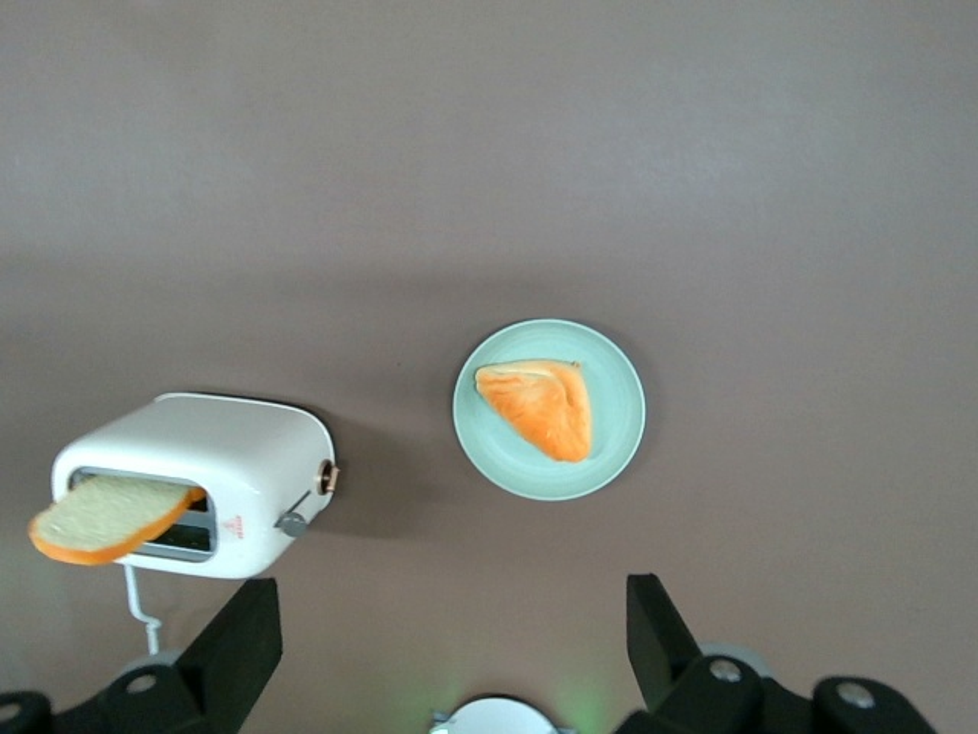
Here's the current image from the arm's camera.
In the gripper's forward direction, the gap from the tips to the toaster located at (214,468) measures 366 mm.
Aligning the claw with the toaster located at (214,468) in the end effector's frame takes 246 mm left and 85 mm down.
